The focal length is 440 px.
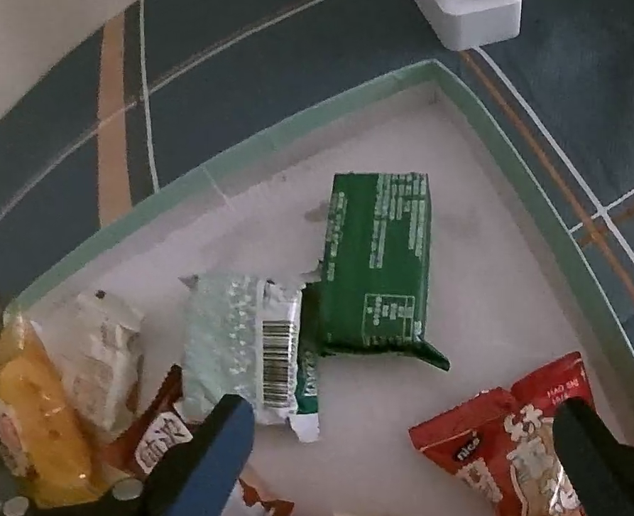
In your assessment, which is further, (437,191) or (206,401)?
(437,191)

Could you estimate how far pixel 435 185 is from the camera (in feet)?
0.642

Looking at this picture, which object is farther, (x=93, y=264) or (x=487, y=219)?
(x=93, y=264)

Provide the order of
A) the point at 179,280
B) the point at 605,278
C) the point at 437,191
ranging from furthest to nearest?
the point at 179,280 > the point at 437,191 > the point at 605,278

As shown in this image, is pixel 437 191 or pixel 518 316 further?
pixel 437 191

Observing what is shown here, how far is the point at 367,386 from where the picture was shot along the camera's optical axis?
17.6cm

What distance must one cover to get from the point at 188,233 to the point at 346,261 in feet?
0.339

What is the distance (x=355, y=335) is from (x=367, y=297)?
15 millimetres

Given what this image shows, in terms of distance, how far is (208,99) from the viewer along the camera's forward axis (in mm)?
264

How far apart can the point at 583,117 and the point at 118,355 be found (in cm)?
26.3

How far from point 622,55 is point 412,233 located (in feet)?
0.589

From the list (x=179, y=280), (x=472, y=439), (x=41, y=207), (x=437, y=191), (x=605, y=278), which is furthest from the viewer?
(x=41, y=207)

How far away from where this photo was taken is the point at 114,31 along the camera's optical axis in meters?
0.348

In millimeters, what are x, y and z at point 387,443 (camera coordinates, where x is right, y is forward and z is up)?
(27, 165, -76)

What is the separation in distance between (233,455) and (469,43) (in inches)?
9.14

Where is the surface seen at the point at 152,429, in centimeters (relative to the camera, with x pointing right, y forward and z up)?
(-7.5, 17.2, -7.3)

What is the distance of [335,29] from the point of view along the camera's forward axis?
0.831 feet

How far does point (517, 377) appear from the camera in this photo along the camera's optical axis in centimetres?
15.7

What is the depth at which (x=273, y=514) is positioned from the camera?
151 mm

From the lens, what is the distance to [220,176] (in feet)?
0.699

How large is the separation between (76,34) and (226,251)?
1.118ft

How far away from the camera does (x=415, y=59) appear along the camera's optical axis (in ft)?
0.746

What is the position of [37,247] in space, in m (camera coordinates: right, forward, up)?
(-0.210, 0.277, 0.010)
